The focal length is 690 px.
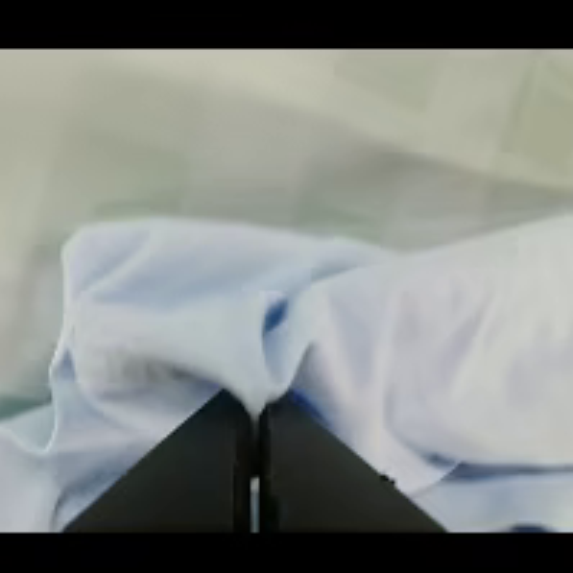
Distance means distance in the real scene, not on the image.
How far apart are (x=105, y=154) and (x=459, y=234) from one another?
140mm

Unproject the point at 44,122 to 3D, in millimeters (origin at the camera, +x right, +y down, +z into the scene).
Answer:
(-68, -46, 193)

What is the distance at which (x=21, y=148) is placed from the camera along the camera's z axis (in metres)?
0.19

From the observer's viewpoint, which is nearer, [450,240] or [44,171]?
[44,171]

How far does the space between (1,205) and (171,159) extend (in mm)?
51

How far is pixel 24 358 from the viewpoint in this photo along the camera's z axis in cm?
20.3

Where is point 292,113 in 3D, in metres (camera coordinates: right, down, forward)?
(0.002, -0.056, 0.227)

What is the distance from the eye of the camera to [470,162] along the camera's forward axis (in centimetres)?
26.5

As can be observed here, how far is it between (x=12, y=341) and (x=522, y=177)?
7.87 inches

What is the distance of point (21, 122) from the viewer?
19.0cm

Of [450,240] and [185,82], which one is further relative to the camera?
[450,240]

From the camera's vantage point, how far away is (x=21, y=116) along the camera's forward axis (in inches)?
7.46

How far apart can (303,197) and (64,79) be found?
0.279 feet

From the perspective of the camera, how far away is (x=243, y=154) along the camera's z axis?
0.729ft

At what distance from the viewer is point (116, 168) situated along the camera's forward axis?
204 millimetres

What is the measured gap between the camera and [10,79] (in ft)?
0.61

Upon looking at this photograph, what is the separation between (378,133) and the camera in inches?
9.60

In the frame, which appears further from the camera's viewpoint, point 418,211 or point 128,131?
point 418,211

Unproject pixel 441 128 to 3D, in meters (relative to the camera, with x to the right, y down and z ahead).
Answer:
(0.057, -0.058, 0.255)

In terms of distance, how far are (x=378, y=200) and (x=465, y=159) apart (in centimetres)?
4.0

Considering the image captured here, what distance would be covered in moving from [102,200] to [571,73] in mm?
191
